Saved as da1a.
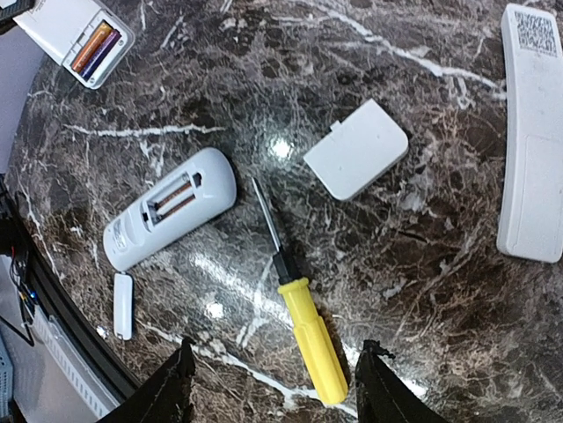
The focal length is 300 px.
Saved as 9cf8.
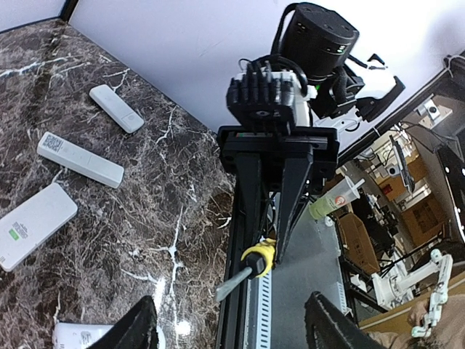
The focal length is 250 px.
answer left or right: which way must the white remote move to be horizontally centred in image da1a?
left
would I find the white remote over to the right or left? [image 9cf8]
left
